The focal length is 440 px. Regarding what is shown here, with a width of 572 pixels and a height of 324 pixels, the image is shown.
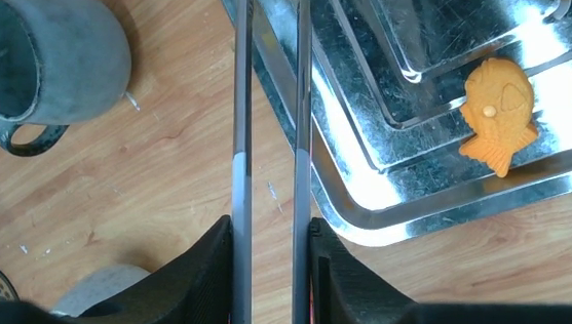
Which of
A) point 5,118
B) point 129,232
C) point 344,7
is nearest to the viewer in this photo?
point 344,7

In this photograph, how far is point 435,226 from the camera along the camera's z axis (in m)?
0.271

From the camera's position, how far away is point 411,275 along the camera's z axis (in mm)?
294

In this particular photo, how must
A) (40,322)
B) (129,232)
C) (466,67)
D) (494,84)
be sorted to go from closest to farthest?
(40,322) < (494,84) < (466,67) < (129,232)

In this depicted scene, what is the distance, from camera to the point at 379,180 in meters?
0.285

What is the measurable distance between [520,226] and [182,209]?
9.87 inches

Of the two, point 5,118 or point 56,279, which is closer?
point 5,118

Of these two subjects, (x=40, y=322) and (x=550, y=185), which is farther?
(x=550, y=185)

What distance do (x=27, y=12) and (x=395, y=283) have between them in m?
0.292

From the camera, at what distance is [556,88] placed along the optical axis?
0.230 m

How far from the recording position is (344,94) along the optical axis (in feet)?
0.918

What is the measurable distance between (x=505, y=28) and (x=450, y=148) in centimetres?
7.1

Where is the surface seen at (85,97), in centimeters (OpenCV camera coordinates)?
(-13.7, -4.4, 30.4)

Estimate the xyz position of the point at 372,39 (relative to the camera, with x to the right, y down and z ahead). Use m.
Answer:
(0.052, -0.073, 0.264)

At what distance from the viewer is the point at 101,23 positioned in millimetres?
307

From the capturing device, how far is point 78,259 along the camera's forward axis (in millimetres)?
448

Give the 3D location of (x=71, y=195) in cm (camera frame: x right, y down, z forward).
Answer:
(-20.7, 3.2, 42.7)

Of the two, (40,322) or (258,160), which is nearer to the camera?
(40,322)

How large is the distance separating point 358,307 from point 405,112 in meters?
0.209

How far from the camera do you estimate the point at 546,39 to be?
0.226 m

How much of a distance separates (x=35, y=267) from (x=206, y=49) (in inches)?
13.35

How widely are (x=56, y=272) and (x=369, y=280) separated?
470 millimetres

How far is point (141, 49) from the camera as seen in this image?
1.130 feet
